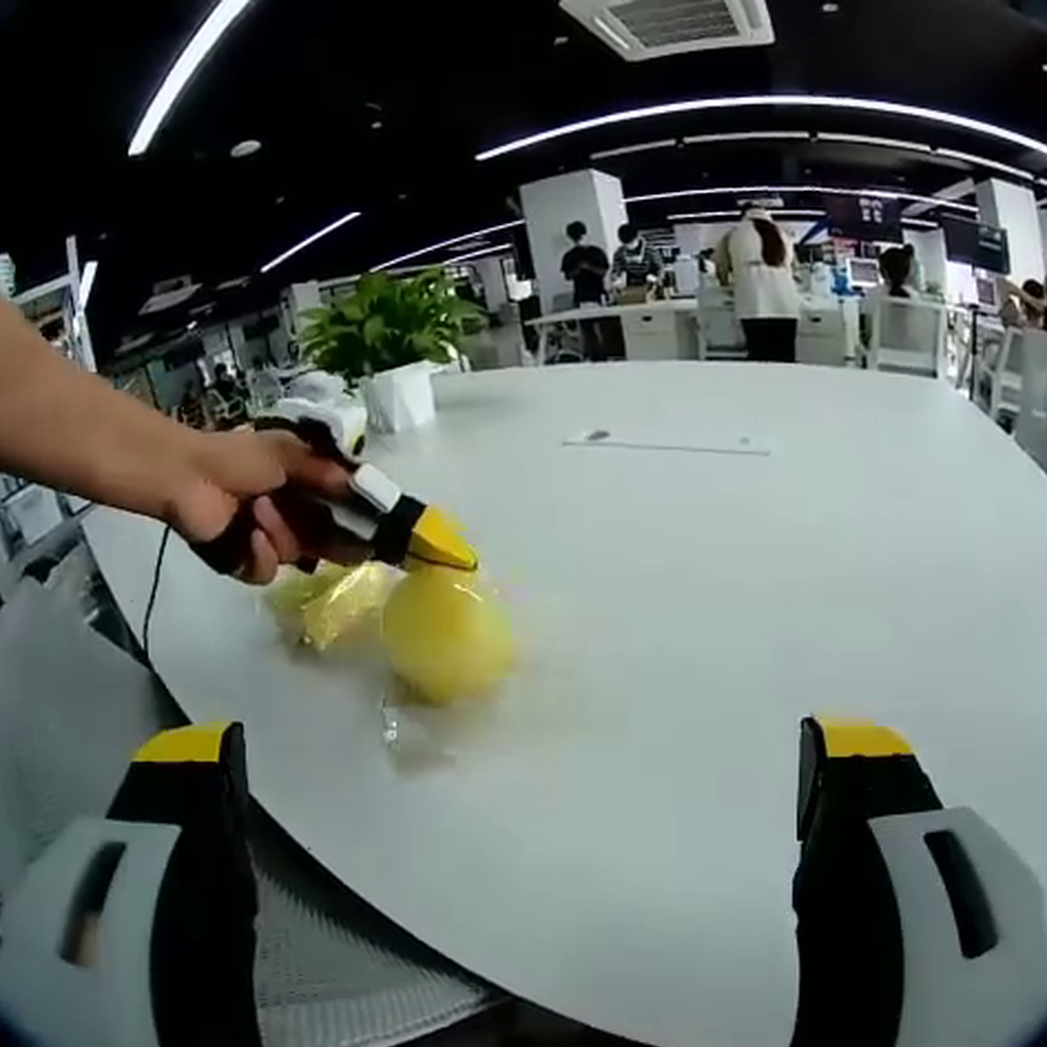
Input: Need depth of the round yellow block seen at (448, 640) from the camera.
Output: Roughly 26.6 centimetres.
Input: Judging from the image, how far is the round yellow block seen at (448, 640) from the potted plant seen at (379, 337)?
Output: Roughly 68.4 centimetres.
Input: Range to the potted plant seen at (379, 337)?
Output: Roughly 77.3 centimetres.
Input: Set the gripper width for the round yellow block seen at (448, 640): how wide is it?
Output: Roughly 8.9 centimetres.
